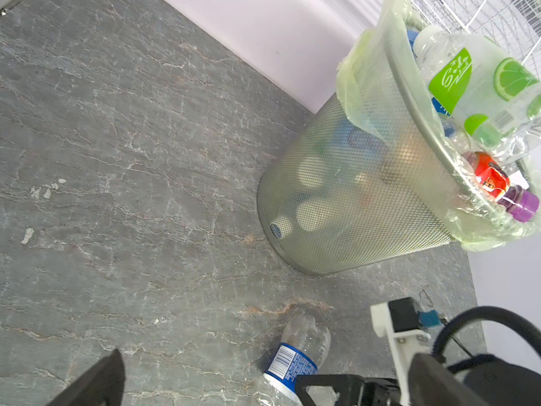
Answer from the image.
Fingertips: closer than 0.56 m to the pale green bag near column 366, row 61?
yes
TCP to the green-labelled bottle near column 480, row 89, side/vertical/depth components?
right by 0.202 m, up by 0.064 m, forward by 0.211 m
How far do I need to slide sideways to line up with the purple cap near column 520, row 205?
right by 0.252 m
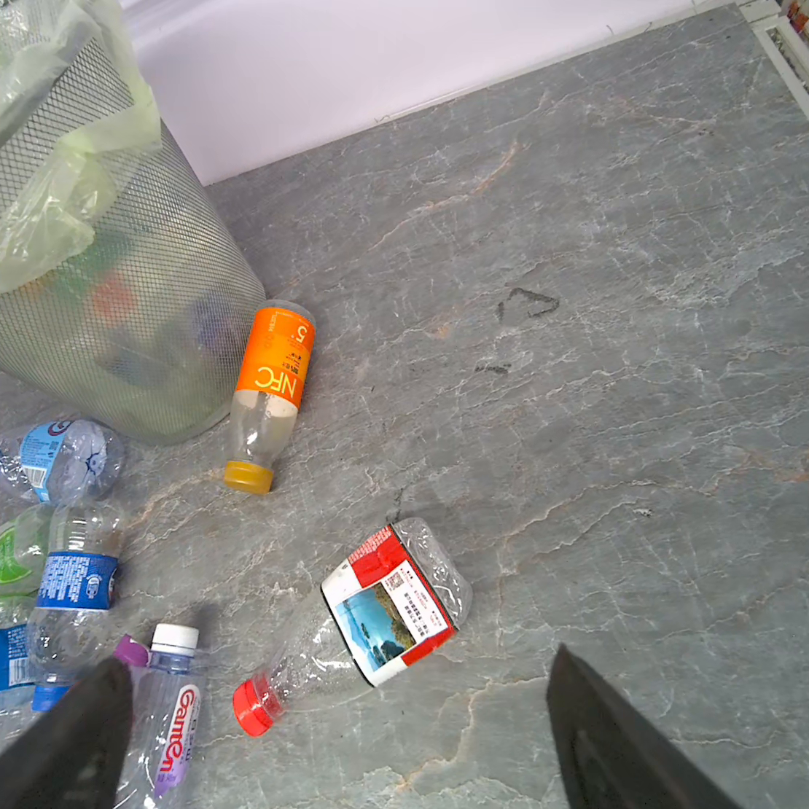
Fingertips: closer than 0.2 m to the orange-labelled bottle near column 277, row 370?
no
How far do I need to slide sideways to line up with the crushed red-and-white labelled bottle near column 396, row 597?
right by 0.040 m
